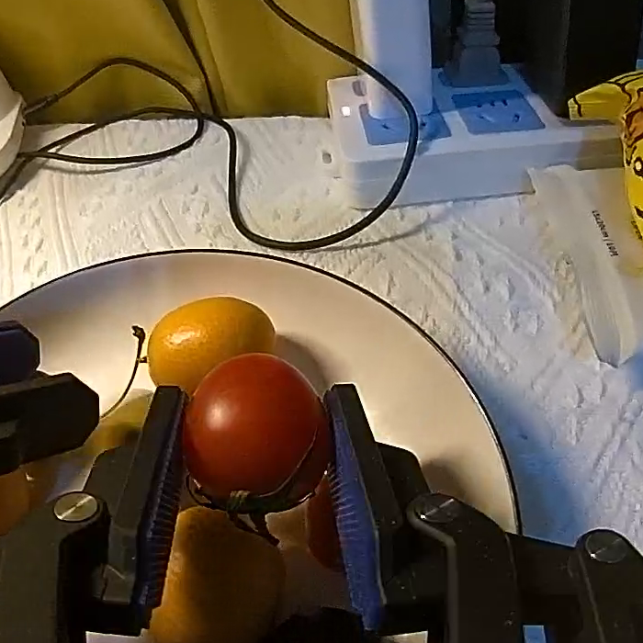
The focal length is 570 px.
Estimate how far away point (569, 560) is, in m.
0.066
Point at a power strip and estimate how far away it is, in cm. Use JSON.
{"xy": [483, 139], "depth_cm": 20.6}
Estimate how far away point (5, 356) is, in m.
0.143
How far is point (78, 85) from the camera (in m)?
0.313
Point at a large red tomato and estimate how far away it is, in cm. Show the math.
Location: (253, 416)
Edge pixels: (183, 427), (327, 425)
Apparent span = √((327 − 183)² + (427 − 425)²) = 144 px
Actual span ≈ 2.8 cm
Distance from the camera = focal length × actual span ÷ apparent span = 570 × 2.8 ÷ 144 = 11.1 cm
